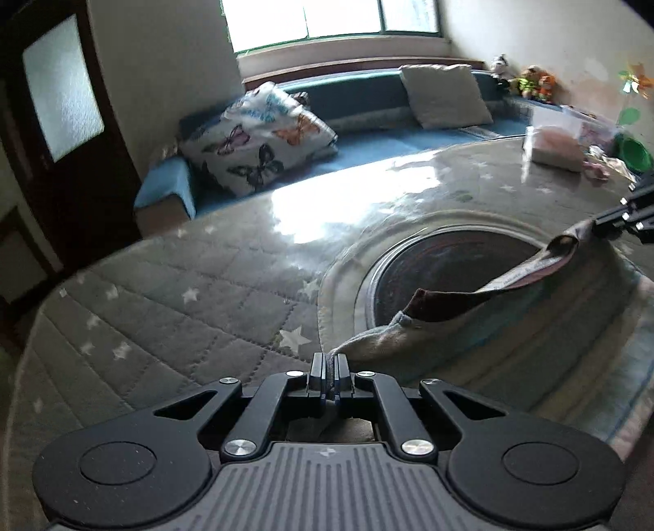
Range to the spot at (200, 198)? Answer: 1.24 m
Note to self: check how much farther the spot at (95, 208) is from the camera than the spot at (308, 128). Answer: 0.22 m
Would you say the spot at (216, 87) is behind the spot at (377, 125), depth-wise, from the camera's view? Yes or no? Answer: no
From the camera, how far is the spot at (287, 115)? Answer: 1.31 m
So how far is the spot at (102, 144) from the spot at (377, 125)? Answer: 1.76 m
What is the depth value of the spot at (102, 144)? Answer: 1.35 m
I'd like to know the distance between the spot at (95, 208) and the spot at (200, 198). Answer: 1.06 m
